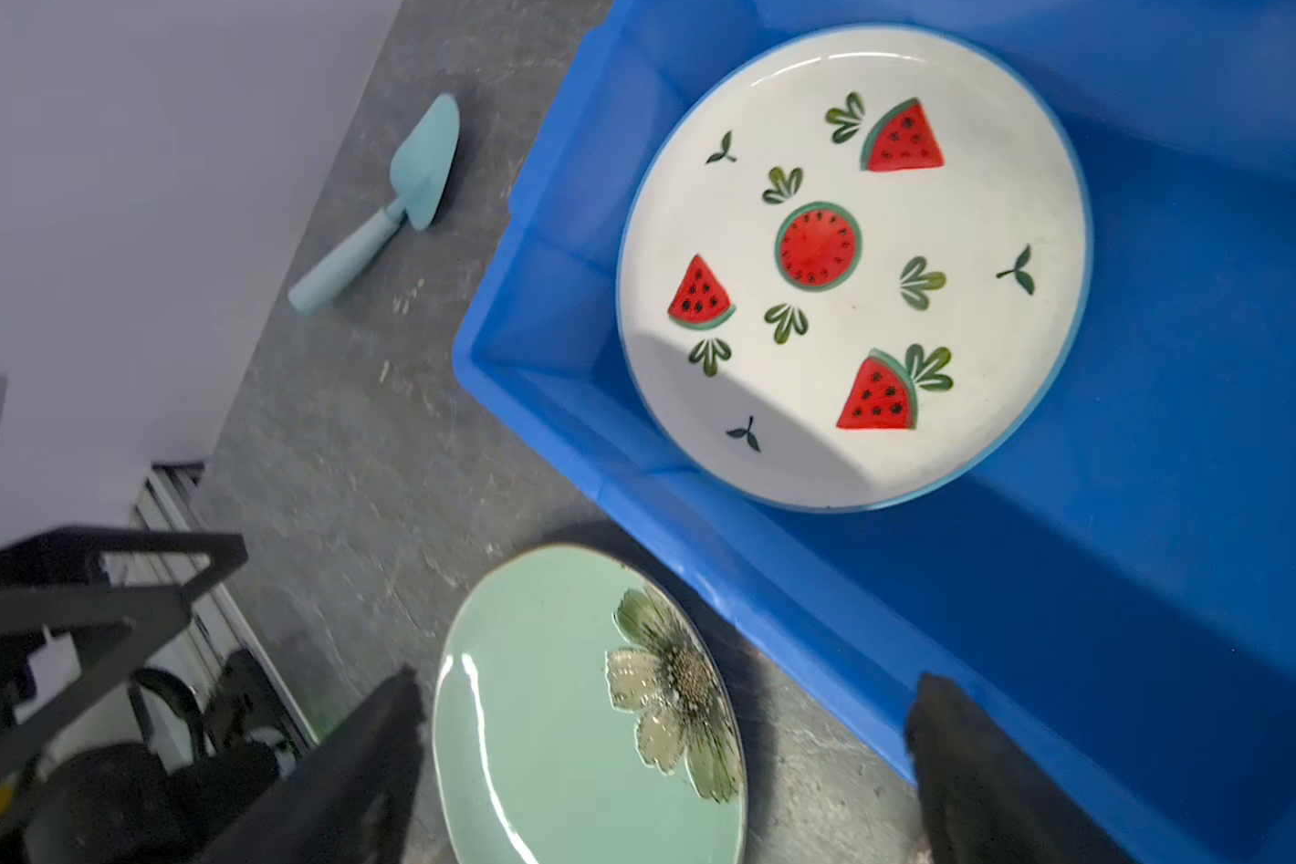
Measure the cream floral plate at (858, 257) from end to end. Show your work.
Real size ≈ 19.6 cm
Endpoints: (694, 107), (1014, 427)
Size in the image = √((1014 − 694)² + (427 − 107)²) = 453 px
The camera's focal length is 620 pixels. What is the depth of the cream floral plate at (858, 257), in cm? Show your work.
Depth = focal length × real size ÷ size in the image = 620 × 19.6 ÷ 453 = 26.8 cm
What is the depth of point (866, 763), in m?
0.276
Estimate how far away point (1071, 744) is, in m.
0.237
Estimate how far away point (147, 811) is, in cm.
34.5
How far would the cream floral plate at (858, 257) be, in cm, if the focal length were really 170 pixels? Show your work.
Depth = focal length × real size ÷ size in the image = 170 × 19.6 ÷ 453 = 7.4 cm
